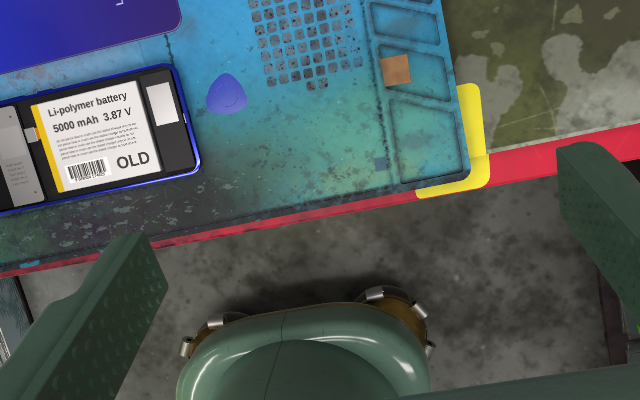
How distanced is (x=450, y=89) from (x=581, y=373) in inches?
12.18

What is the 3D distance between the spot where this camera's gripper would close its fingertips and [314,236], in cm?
102.9

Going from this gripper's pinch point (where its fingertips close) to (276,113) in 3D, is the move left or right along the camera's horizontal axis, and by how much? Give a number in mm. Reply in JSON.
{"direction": "left", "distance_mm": 36}

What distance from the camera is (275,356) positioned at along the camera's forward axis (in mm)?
907

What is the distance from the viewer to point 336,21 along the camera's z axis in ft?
1.16

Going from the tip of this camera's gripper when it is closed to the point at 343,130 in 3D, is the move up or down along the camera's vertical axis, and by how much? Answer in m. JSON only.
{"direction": "up", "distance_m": 0.052}

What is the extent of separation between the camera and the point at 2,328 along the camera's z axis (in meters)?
1.20

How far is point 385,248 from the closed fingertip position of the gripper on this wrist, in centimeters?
102.9

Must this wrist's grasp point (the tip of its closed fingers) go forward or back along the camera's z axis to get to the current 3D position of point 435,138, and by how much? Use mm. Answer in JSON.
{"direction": "forward", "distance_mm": 211}

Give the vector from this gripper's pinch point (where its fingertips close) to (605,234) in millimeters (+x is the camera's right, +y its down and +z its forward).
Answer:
(52, 1, -37)

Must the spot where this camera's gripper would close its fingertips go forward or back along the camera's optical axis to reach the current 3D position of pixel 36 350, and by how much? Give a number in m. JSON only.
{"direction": "back", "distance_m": 0.038}

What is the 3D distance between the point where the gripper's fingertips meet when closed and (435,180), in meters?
0.23

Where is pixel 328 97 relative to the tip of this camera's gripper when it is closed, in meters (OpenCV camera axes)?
(-0.002, -0.073, 0.211)

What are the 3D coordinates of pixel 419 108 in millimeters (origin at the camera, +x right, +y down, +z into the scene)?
(64, -59, 360)

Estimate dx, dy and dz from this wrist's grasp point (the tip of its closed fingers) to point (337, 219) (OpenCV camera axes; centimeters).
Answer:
(2.9, 3.5, 101.3)

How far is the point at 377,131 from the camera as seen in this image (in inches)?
14.37

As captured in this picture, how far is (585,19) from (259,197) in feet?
0.77

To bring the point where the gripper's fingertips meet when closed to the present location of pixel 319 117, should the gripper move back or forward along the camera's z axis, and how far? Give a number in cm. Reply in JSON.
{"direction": "forward", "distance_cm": 21.5}

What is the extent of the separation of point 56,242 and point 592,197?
0.38 m

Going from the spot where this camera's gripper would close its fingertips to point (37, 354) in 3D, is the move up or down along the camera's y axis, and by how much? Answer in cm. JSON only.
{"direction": "down", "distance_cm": 2.5}
